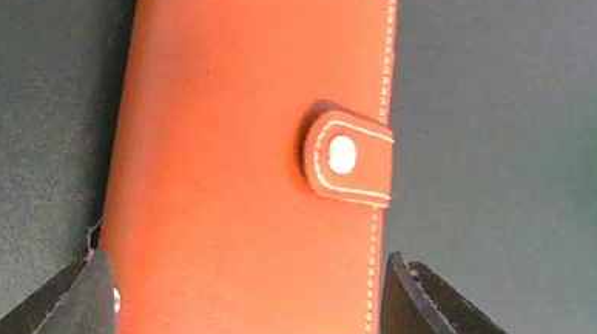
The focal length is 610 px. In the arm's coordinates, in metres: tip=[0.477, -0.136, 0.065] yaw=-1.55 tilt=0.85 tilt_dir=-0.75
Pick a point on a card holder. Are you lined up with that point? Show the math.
Card holder: at (249, 190)
Where the gripper would land if it went straight down: (139, 261)
Gap right in the image ≈ 0.027 m
Gap up in the image ≈ 0.013 m
Image right, in the arm's axes = (cos(yaw), sin(yaw)) = (cos(-1.55), sin(-1.55)) = (0.021, -1.000)
Image up, in the arm's axes = (-sin(yaw), cos(yaw)) = (1.000, 0.021)
Move = gap right × image right + gap up × image up = 0.027 × (0.021, -1.000) + 0.013 × (1.000, 0.021) = (0.014, -0.027) m
New position = tip + move = (0.477, -0.136) + (0.014, -0.027) = (0.491, -0.163) m
Distance to move = √(0.014² + (-0.027)²) = 0.030 m
Lined up (within 0.02 m)? 0.030 ≥ 0.02, so no
